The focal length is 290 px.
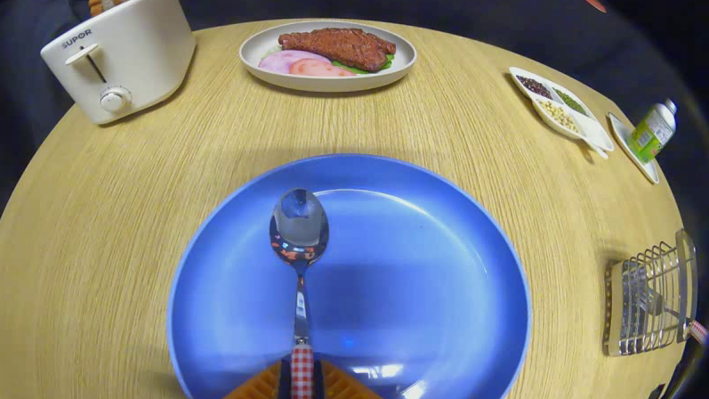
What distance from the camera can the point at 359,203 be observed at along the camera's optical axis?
0.632 ft

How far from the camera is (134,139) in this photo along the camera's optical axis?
23.4cm

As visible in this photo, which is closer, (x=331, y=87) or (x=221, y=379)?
(x=221, y=379)

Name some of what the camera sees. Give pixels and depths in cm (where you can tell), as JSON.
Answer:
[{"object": "blue plate", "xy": [439, 290], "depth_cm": 16.4}, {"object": "wire cutlery holder", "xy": [648, 299]}, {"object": "spoon", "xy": [300, 262], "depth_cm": 16.2}, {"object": "small bottle", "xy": [652, 130]}, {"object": "wooden counter", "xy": [83, 272], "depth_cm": 15.1}, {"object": "white toaster", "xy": [123, 54]}]

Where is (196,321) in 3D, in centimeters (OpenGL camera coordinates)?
(-8.7, -7.6, -13.1)

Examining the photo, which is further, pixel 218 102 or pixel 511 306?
pixel 218 102

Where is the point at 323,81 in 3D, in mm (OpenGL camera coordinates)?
(-23, 124, -246)

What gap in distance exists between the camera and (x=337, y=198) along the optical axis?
19.3cm

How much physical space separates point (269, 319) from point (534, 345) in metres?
0.185

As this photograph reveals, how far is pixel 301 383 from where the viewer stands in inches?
4.12

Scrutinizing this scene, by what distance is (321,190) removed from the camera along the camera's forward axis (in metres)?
0.192

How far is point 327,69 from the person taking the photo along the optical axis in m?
0.282

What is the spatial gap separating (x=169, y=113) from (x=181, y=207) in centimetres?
15.0

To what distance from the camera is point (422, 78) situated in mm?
316

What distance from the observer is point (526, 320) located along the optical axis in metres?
0.131

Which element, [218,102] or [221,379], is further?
[218,102]

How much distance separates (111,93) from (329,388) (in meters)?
0.338

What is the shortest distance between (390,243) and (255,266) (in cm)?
8.4
